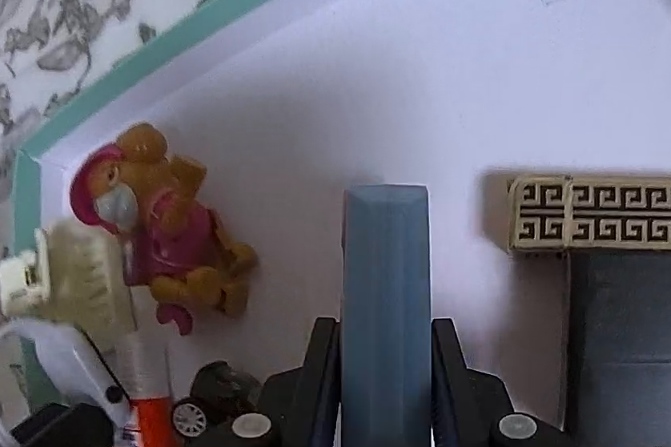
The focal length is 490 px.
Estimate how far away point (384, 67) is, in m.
0.167
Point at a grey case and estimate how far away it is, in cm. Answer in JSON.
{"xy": [650, 280], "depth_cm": 9.8}
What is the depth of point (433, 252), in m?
0.146
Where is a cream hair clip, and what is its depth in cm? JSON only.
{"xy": [79, 280], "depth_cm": 15.4}
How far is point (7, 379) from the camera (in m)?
0.200
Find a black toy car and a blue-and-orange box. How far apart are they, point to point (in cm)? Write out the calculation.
Black toy car: at (215, 399), depth ≈ 12.4 cm
Blue-and-orange box: at (383, 320), depth ≈ 10.0 cm
Difference in the image plane ≈ 5.5 cm
Depth difference = 12.4 - 10.0 = 2.4 cm
Straight-line distance = √(difference in the image plane² + depth difference²) = √(5.5² + 2.4²) = 6.0 cm
